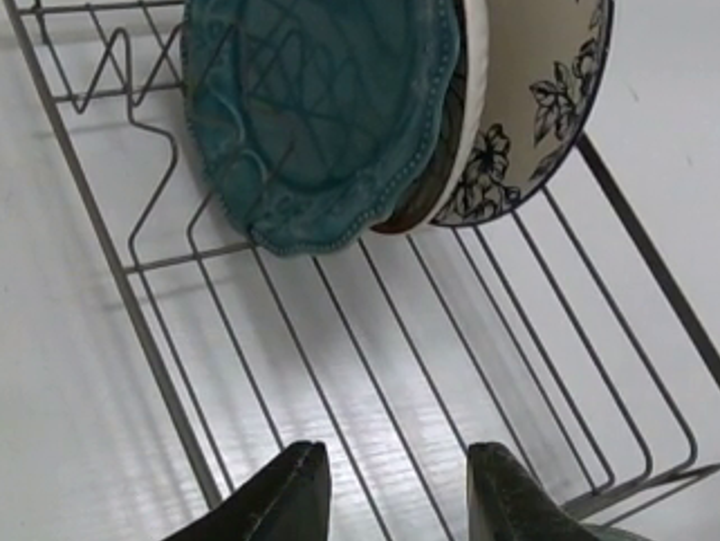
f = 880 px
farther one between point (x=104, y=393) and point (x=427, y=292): point (x=427, y=292)
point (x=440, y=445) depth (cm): 46.0
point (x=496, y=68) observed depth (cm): 45.8
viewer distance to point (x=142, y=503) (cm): 40.2
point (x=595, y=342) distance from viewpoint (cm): 53.3
